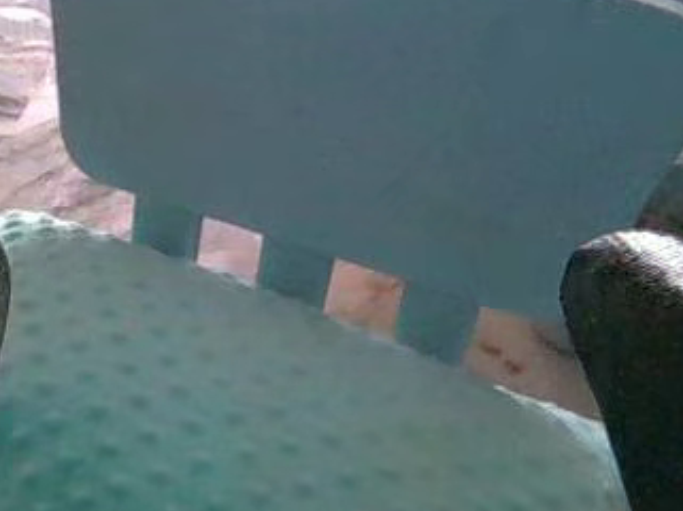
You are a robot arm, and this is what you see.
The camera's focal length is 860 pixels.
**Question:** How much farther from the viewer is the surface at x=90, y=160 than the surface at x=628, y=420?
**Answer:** 18.8 inches

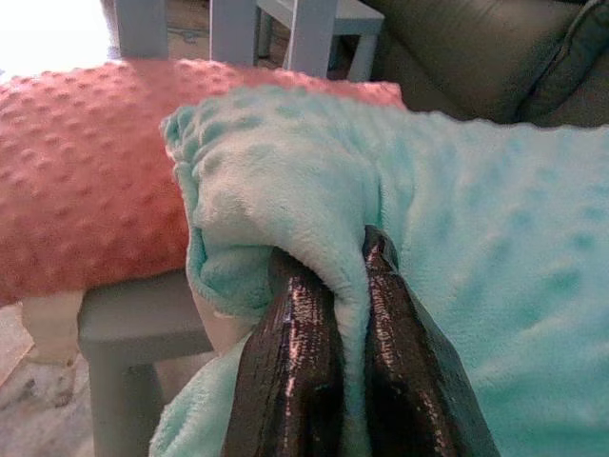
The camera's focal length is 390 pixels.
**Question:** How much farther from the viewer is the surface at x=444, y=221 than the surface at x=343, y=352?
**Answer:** 2.2 inches

